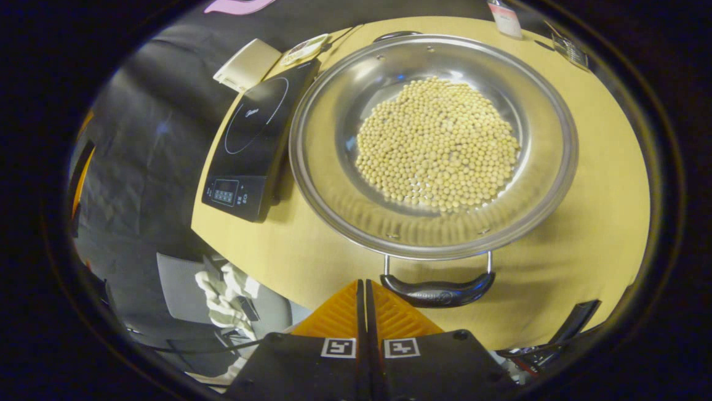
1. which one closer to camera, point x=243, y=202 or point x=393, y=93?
point x=393, y=93
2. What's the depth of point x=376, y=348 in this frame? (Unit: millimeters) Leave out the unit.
62
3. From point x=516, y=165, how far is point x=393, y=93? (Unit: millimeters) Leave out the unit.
183
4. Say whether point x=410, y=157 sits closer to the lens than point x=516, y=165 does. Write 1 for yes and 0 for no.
0
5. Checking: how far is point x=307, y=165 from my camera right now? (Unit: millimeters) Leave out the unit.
201
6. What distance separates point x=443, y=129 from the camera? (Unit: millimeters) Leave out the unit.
195
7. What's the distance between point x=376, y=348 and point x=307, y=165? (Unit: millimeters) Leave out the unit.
190
